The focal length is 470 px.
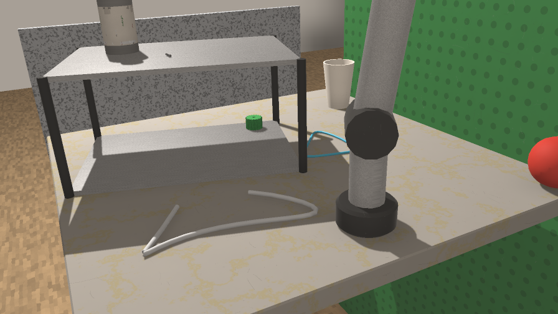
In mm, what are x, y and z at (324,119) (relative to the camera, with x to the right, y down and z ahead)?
(99, -80, 1013)

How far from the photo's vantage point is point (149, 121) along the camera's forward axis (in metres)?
1.047

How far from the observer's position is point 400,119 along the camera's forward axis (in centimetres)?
99.5

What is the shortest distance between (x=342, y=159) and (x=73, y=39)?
716mm

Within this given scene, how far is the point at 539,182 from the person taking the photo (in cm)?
68.5

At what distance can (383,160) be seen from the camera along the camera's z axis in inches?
22.06

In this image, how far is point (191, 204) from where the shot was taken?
0.679 metres

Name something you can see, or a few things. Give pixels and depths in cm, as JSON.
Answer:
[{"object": "gear", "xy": [254, 122], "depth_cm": 93.6}, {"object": "cup", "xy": [338, 82], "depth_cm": 105.2}]

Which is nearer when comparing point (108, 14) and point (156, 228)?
point (156, 228)

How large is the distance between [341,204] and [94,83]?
2.655ft

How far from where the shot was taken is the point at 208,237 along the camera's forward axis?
0.594 meters

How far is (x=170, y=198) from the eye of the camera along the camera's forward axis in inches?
27.45

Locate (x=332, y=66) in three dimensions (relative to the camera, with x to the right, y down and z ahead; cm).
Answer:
(12.0, -20.0, 103.8)

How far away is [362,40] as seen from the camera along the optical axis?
1173 millimetres

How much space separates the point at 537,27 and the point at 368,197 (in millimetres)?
445

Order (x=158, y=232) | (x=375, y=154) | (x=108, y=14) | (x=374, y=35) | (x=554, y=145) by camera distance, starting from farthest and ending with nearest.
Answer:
(x=108, y=14) > (x=554, y=145) > (x=158, y=232) > (x=375, y=154) > (x=374, y=35)

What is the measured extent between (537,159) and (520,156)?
17.7 centimetres

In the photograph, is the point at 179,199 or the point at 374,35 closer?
the point at 374,35
